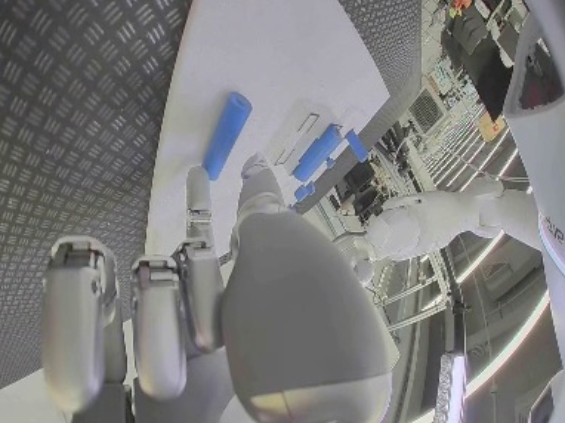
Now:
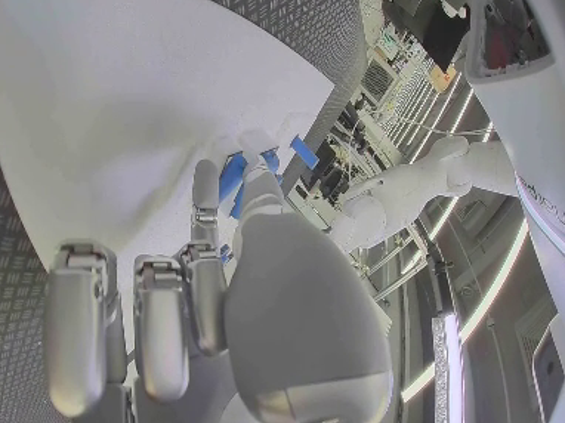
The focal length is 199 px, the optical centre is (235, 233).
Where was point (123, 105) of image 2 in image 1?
[265, 30]
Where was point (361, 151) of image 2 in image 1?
[402, 173]
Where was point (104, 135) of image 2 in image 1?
[247, 44]
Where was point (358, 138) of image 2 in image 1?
[401, 159]
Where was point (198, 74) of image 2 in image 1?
[309, 36]
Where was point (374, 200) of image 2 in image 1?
[411, 215]
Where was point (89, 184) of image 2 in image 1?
[222, 75]
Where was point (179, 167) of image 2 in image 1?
[274, 104]
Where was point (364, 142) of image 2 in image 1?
[406, 165]
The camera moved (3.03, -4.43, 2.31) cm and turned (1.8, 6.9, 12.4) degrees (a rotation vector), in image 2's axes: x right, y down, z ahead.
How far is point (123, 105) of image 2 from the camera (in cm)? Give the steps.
Match in image 1: (265, 30)
Lens distortion: too large to triangulate
Estimated depth ≈ 6.3 cm
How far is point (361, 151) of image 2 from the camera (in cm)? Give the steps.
Match in image 1: (402, 173)
Lens distortion: too large to triangulate
Estimated depth ≈ 67.0 cm
